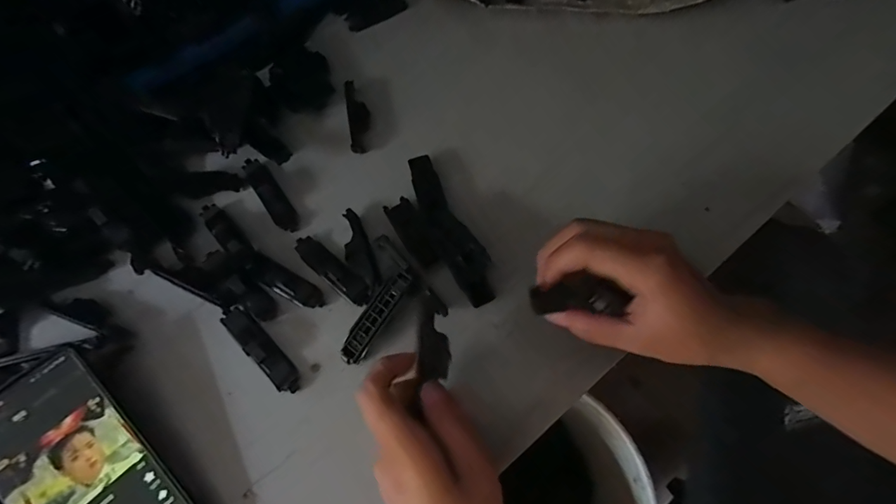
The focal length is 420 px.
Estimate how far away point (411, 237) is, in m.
0.332
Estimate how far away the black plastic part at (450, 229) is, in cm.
33.2
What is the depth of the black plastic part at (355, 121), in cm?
38.9
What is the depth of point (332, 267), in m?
0.326
